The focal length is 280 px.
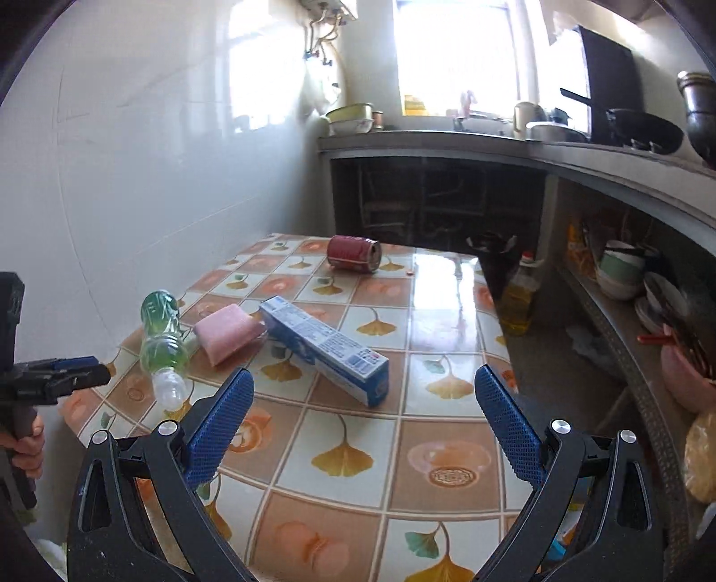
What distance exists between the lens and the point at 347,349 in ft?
0.926

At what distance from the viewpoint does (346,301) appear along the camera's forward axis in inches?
17.93

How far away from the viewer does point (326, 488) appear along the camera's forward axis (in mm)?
193

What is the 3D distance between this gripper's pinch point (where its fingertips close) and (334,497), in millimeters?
147

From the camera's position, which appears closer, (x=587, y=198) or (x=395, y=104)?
(x=587, y=198)

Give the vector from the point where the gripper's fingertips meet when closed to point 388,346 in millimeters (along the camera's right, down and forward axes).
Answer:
(26, 28, 225)

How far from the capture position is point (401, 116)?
4.563 ft

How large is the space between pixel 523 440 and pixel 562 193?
40.89 inches

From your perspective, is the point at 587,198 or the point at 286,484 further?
the point at 587,198

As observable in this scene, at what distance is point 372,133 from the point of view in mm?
1026

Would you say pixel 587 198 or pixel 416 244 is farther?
pixel 416 244

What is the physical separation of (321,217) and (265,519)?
1.210 m

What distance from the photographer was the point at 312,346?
0.962 ft

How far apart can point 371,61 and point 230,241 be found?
145.2cm

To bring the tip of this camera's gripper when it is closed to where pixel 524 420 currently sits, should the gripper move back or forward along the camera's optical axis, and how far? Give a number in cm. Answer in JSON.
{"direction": "back", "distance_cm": 5.9}

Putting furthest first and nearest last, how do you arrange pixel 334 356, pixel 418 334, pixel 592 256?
pixel 592 256, pixel 418 334, pixel 334 356

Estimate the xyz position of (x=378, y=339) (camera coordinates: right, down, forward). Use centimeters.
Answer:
(1.6, 5.7, 36.7)

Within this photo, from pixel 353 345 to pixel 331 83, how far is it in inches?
47.72

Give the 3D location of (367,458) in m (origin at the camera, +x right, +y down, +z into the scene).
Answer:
(0.000, 0.147, 0.219)

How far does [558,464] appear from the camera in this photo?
48 mm

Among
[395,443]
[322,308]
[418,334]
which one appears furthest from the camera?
[322,308]

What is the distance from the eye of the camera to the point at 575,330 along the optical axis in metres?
0.936

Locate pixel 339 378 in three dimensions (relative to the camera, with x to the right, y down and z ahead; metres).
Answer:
(-0.029, 0.087, 0.282)

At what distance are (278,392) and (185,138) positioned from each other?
0.580 metres

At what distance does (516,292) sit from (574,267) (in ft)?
0.930

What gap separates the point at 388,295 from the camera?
0.464 meters

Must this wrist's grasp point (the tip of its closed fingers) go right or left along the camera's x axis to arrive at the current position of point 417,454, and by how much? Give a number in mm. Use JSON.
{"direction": "right", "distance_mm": 45}
